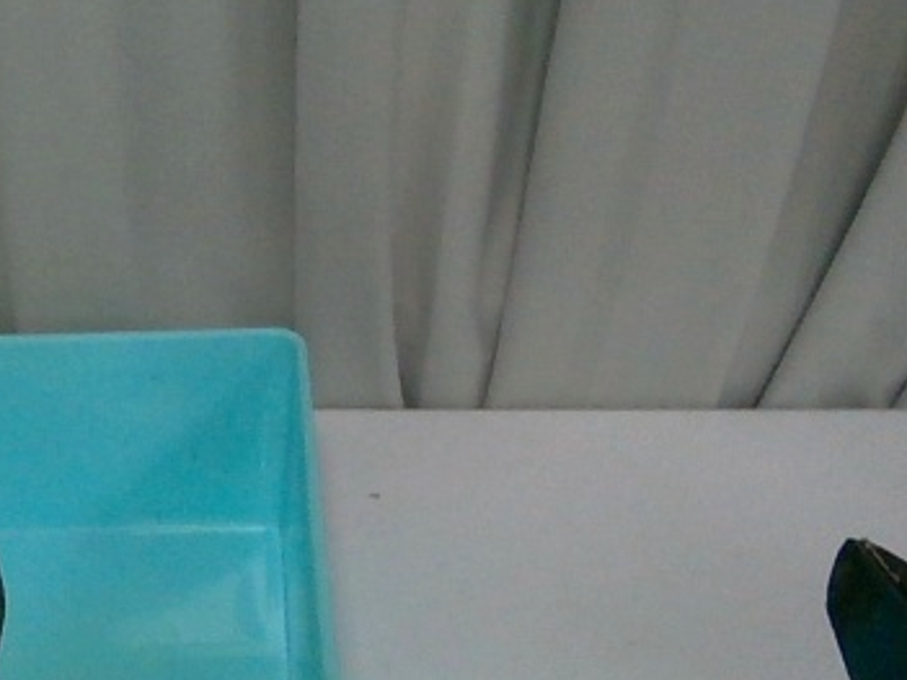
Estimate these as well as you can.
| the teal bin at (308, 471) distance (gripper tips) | 0.26m |
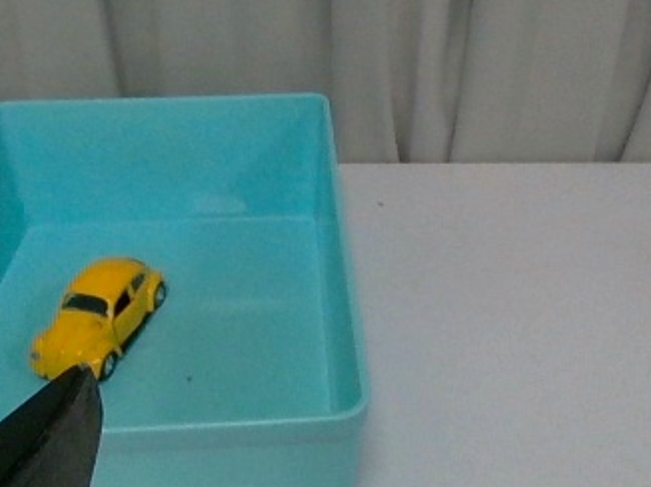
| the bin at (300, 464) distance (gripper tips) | 0.22m |
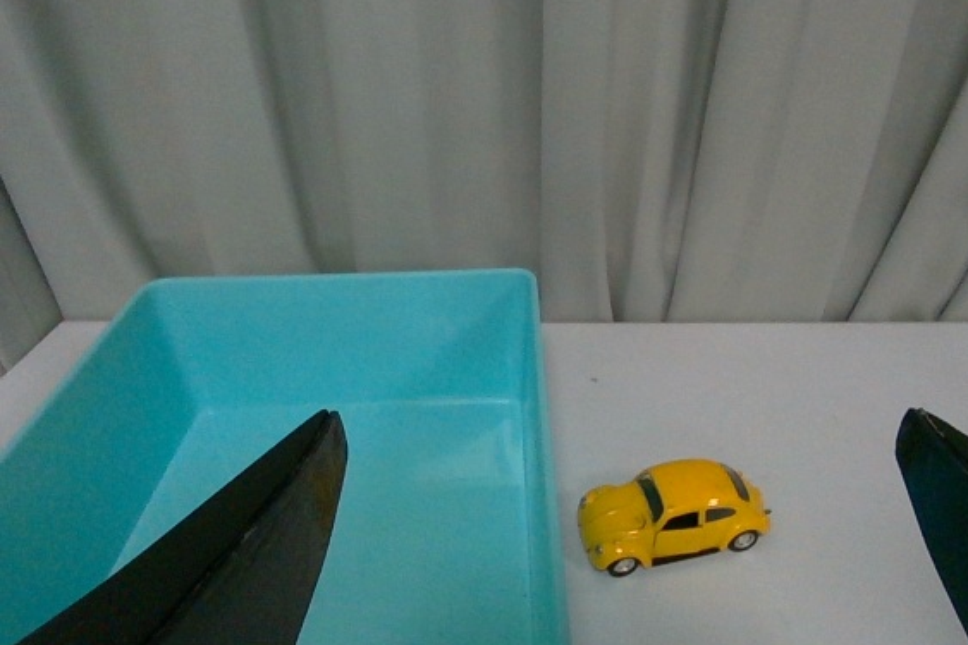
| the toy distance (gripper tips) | 0.28m |
